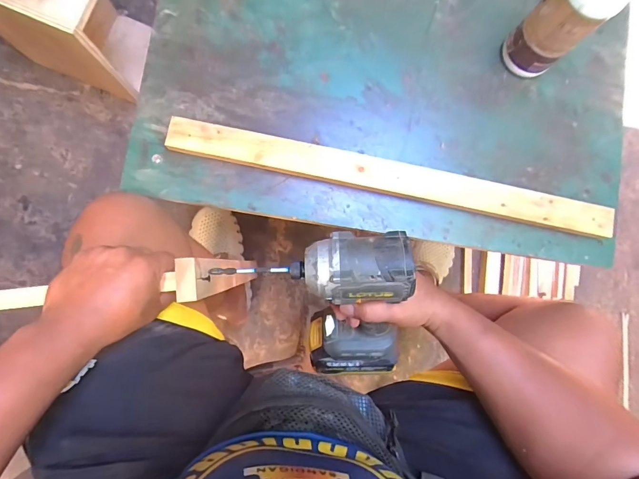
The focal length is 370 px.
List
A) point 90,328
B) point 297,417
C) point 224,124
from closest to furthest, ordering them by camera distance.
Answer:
point 90,328 → point 297,417 → point 224,124

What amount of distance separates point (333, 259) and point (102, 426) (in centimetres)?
25.6

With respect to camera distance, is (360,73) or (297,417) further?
(360,73)

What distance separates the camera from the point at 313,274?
0.34 metres

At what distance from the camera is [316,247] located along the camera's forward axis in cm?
34.7

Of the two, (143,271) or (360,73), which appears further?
(360,73)

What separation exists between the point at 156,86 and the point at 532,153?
0.53 m

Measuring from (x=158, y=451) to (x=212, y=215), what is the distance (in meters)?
0.62

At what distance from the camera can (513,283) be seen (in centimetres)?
96.8

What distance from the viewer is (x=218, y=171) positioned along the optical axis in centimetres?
48.9

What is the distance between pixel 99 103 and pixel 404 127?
0.83m

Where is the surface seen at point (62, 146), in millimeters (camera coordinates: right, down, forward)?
(-648, -234, 930)

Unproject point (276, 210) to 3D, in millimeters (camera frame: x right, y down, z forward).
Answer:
(-57, -39, 492)

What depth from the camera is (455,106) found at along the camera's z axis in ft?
1.70

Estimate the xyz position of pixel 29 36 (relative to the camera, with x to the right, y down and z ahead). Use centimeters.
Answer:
(-69.2, -48.6, 88.1)

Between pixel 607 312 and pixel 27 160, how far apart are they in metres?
1.60

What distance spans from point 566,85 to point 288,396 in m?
0.57

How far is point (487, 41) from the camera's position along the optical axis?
1.737 feet

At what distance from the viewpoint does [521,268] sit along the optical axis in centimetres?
95.6

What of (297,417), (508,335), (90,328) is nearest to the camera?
(90,328)

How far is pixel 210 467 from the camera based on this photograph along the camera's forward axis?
0.929 feet

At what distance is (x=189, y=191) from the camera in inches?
19.15
